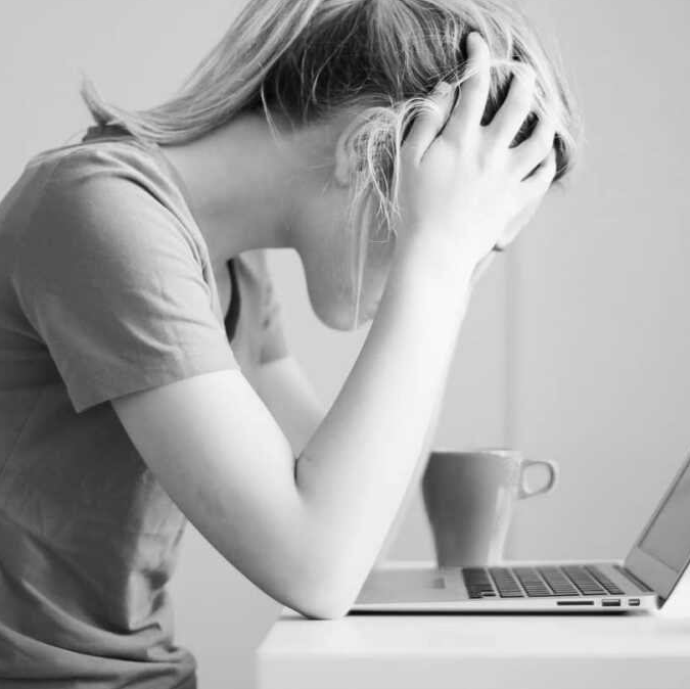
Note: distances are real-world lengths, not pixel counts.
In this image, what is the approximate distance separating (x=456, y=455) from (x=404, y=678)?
1.44ft

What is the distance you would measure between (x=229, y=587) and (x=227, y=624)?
2.4 inches

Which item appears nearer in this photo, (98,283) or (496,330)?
(98,283)

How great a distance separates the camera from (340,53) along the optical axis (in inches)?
34.5

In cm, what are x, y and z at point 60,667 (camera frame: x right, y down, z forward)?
(-19, 22, 78)

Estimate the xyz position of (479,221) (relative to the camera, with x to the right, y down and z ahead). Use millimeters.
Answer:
(96, -87, 829)

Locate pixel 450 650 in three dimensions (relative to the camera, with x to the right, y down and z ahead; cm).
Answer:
(5, 16, 60)

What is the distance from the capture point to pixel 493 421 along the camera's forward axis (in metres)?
1.85

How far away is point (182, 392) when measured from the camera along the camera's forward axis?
71cm

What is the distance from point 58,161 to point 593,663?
18.5 inches

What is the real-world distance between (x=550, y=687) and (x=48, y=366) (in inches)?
16.4

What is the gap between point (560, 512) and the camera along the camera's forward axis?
6.08 feet

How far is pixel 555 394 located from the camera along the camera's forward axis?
6.07ft

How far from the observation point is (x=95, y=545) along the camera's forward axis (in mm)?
816

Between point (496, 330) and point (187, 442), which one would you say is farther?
point (496, 330)

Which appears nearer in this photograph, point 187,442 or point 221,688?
point 187,442

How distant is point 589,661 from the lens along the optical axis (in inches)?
23.2

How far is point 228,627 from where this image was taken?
187 cm

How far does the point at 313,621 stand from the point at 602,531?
1.21 meters

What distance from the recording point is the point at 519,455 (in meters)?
1.03

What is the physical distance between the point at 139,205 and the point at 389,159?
0.20 m
